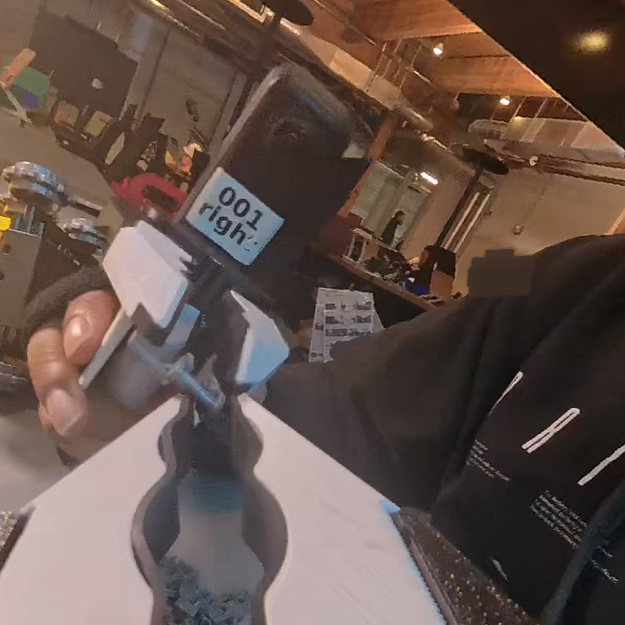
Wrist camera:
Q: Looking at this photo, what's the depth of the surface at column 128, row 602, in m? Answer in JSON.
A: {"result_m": 0.07}
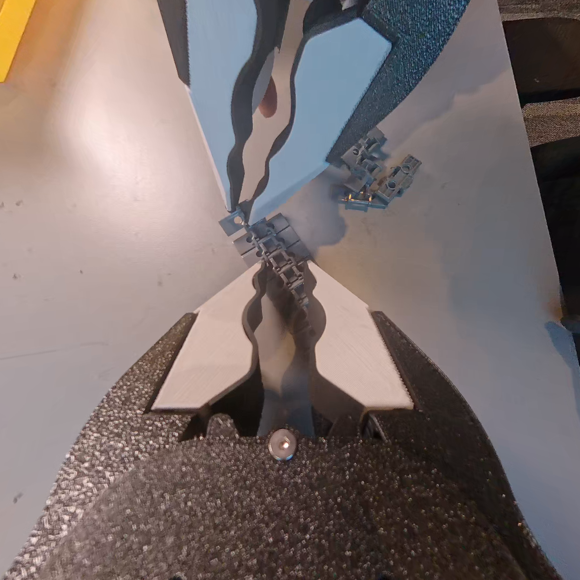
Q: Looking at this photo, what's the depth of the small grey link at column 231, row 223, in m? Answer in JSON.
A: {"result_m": 0.16}
